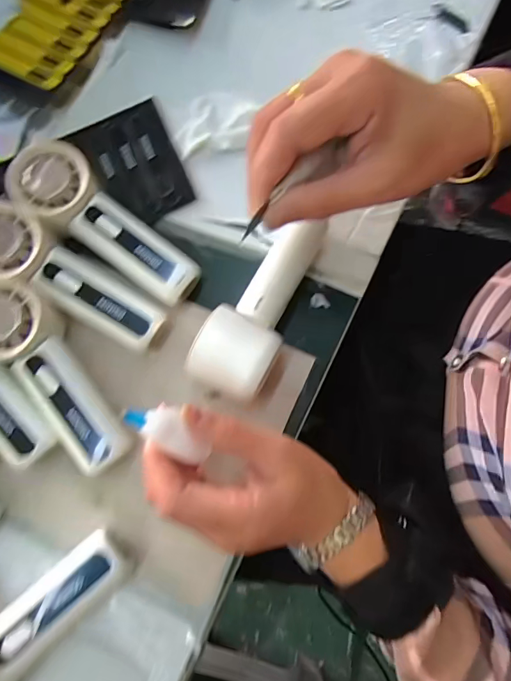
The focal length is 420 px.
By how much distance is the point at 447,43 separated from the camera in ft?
1.259

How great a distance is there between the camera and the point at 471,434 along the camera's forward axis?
0.971ft

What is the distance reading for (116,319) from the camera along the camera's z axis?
1.028 ft

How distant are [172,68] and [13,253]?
0.802 ft

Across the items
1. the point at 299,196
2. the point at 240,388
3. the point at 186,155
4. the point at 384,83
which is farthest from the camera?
the point at 186,155

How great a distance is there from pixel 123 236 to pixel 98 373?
0.110m

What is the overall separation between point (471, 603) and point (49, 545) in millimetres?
302

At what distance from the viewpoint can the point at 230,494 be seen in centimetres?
23.8

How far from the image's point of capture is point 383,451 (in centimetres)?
41.4

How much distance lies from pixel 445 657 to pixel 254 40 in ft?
1.696

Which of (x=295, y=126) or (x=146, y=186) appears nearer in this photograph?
(x=295, y=126)

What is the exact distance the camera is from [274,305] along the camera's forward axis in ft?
0.985

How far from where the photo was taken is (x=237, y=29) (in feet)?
1.322

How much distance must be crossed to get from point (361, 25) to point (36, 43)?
0.992ft

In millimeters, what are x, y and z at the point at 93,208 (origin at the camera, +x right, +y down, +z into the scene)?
(-124, -101, 320)

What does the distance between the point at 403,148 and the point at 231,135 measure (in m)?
0.196

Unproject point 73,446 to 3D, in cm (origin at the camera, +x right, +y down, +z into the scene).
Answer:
(-12.8, 7.4, 29.4)

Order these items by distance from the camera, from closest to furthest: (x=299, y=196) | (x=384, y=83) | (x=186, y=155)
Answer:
1. (x=384, y=83)
2. (x=299, y=196)
3. (x=186, y=155)

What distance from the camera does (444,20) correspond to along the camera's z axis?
1.264 feet

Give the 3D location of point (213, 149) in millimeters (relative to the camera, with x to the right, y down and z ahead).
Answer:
(-37, -167, 364)

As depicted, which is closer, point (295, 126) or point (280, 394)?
point (295, 126)

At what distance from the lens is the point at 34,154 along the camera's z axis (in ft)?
1.039
